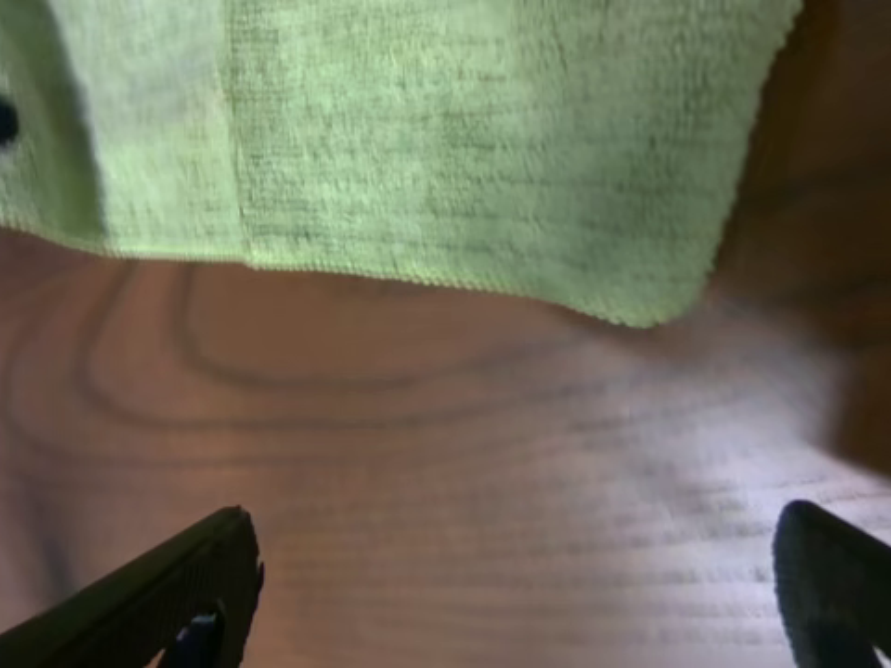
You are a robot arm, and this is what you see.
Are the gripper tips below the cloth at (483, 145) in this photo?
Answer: Yes.
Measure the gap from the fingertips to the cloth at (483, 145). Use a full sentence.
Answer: The straight-line distance between the gripper tips and the cloth at (483, 145) is 8.6 cm.
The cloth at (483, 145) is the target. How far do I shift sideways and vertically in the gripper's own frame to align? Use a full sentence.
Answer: The sideways and vertical offset from the gripper's axis to the cloth at (483, 145) is 0.5 cm left and 5.3 cm up.
